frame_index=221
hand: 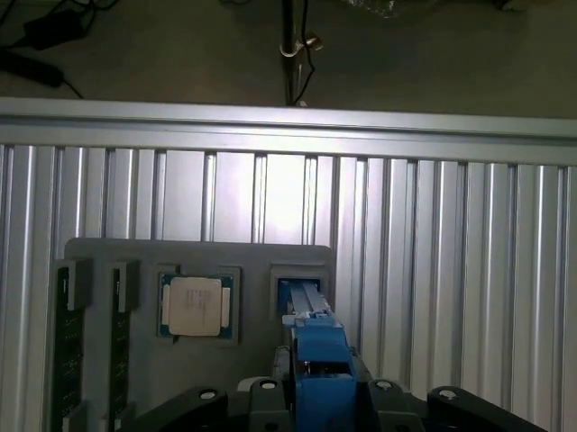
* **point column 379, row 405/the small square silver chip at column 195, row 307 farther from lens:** the small square silver chip at column 195, row 307
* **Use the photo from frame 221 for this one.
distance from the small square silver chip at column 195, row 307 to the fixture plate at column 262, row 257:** 6 cm
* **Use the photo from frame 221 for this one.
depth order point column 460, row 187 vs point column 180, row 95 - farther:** point column 180, row 95
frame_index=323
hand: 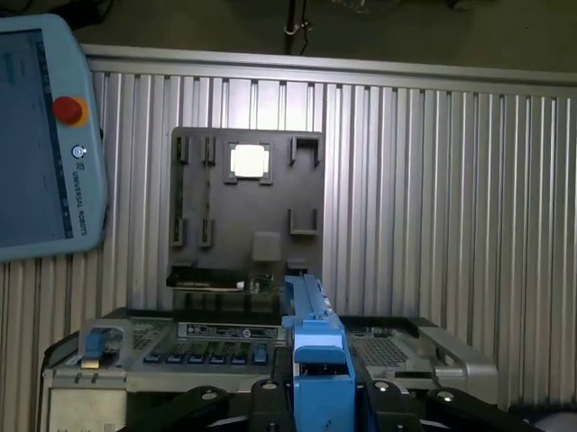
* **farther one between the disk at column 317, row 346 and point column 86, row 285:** point column 86, row 285
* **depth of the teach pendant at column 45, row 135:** 44 cm
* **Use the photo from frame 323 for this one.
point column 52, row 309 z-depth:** 47 cm
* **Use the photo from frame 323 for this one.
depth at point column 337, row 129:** 50 cm
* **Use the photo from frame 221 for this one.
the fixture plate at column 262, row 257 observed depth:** 27 cm
